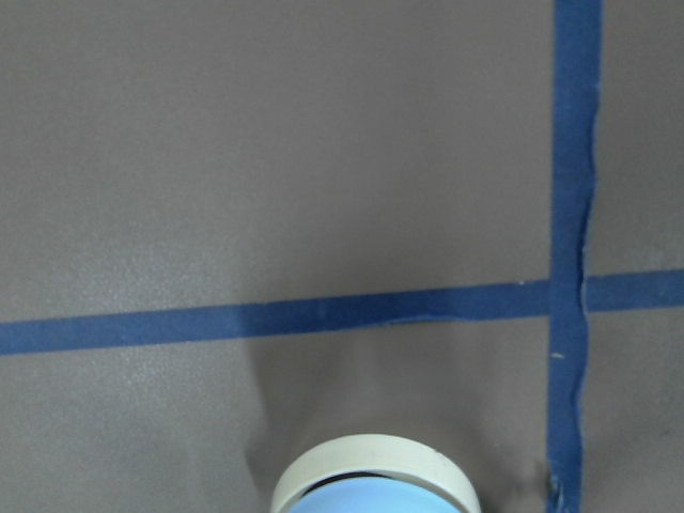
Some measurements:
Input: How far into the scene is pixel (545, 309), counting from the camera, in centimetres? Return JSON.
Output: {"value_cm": 14.1}
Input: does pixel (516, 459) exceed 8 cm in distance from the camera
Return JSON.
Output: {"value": true}
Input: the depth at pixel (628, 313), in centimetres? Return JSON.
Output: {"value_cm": 14.1}
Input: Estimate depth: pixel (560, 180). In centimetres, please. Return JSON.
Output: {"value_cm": 13.0}
